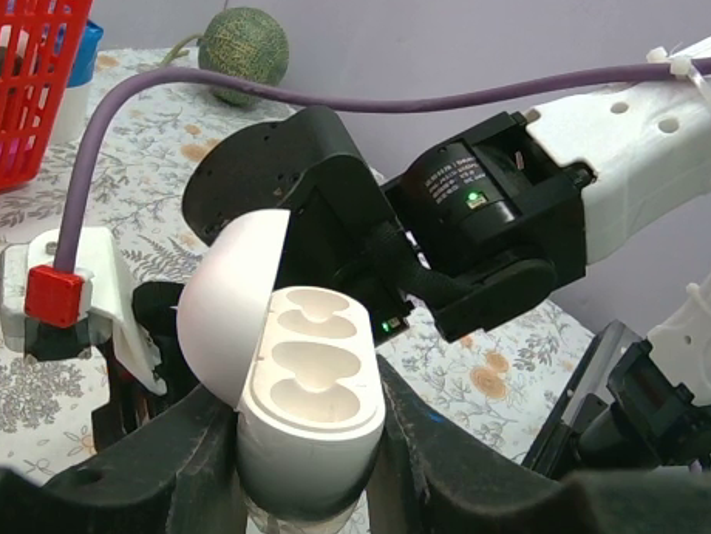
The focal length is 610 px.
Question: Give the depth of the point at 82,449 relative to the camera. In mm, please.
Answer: Around 365 mm.

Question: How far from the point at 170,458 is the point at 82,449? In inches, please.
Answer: Looks like 13.1 in.

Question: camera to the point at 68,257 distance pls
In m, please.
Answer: Around 0.210 m.

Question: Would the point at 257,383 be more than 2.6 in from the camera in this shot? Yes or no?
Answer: yes

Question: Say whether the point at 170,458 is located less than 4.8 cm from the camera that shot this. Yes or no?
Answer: no

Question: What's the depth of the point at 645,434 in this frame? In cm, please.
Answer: That's 49.1 cm.

